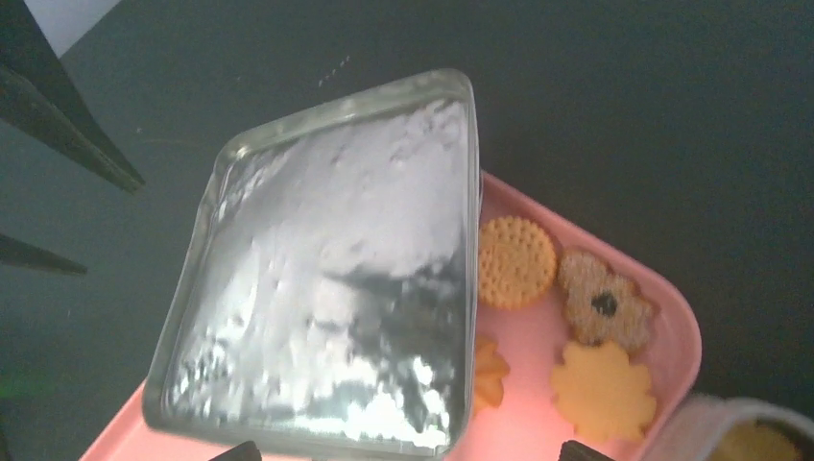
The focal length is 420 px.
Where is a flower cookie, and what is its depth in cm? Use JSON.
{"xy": [609, 314], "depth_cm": 19.2}
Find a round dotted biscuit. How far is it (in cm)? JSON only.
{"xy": [515, 247], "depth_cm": 21.2}
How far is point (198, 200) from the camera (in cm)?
29.1
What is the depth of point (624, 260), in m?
0.20
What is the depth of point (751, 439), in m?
0.15
